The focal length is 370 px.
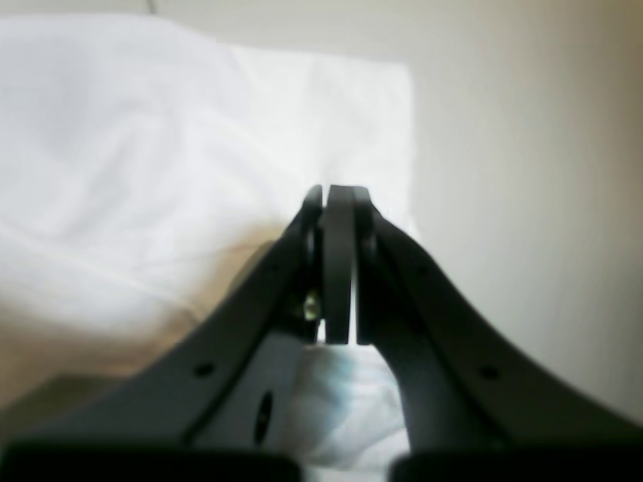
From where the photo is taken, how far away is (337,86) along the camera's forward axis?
0.688ft

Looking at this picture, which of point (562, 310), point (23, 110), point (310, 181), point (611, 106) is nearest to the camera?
point (23, 110)

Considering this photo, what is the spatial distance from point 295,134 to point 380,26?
10.9cm

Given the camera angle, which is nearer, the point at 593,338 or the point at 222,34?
the point at 222,34

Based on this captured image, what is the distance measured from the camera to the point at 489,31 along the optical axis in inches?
11.98

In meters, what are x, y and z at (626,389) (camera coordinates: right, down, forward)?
(0.292, 0.143, 0.329)

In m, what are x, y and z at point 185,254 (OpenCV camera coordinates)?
(-0.055, 0.005, 0.154)

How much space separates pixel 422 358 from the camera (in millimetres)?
69

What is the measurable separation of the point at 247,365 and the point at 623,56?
641mm

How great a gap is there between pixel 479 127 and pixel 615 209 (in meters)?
0.230

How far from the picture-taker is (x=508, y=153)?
0.946 ft

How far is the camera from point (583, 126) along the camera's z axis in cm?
37.0

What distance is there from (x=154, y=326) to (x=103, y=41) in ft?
0.378

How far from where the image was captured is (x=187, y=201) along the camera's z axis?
15.8 centimetres

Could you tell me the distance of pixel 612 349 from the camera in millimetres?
327

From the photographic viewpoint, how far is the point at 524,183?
0.293m

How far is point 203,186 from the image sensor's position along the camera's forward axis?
6.40 inches

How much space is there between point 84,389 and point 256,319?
0.098 m

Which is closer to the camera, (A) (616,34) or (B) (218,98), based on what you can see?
(B) (218,98)

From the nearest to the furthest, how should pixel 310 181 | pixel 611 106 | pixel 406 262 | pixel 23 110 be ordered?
pixel 406 262, pixel 23 110, pixel 310 181, pixel 611 106

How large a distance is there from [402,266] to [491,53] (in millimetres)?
298

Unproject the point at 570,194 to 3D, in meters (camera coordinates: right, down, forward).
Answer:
(0.236, -0.044, 0.331)
